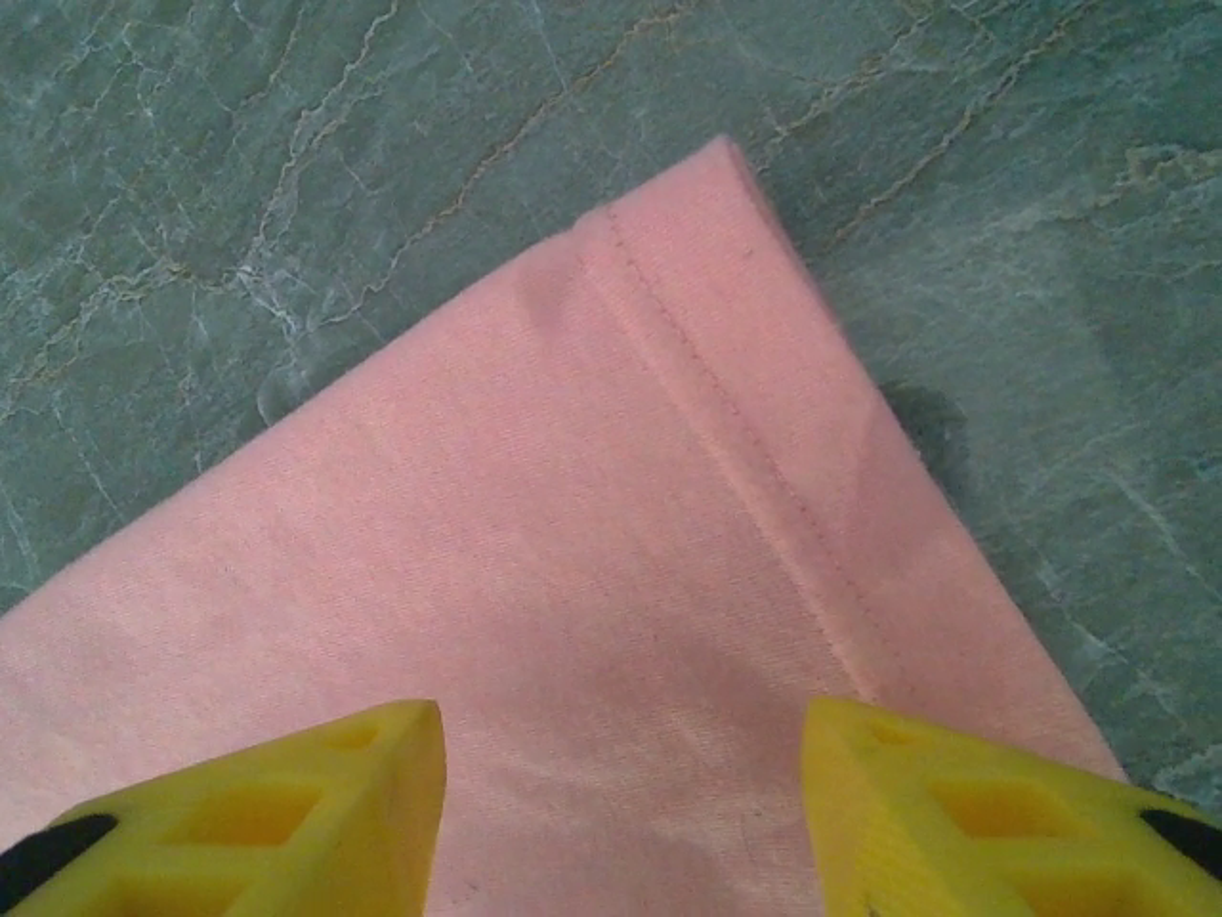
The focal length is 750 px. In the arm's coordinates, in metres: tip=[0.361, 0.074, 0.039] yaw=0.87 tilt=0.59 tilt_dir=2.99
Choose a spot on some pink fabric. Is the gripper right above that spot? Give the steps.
Pink fabric: at (617, 514)
Going straight down, the gripper lands at: (662, 693)
Gap right in the picture ≈ -0.005 m
Gap up in the picture ≈ 0.026 m
Picture right, in the arm's axes = (cos(yaw), sin(yaw)) = (cos(0.87), sin(0.87)) = (0.645, 0.764)
Picture up, in the arm's axes = (-sin(yaw), cos(yaw)) = (-0.764, 0.645)
Move = gap right × picture right + gap up × picture up = -0.005 × (0.645, 0.764) + 0.026 × (-0.764, 0.645) = (-0.023, 0.013) m
Target = tip + move = (0.361, 0.074) + (-0.023, 0.013) = (0.338, 0.087) m
Distance to move = √((-0.023)² + 0.013²) = 0.026 m
Lined up (within 0.02 m)? 0.026 ≥ 0.02, so no
